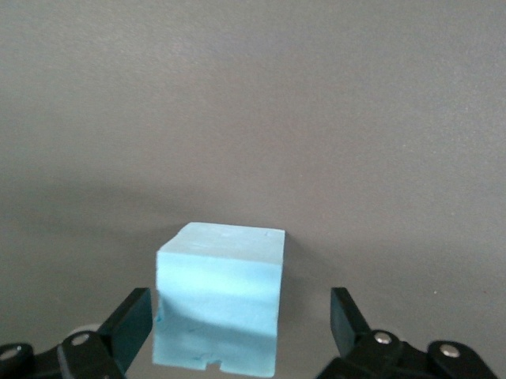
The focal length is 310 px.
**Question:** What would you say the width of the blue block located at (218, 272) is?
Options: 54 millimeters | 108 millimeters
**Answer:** 54 millimeters

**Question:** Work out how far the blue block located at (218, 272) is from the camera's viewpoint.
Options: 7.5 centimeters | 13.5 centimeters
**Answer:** 13.5 centimeters

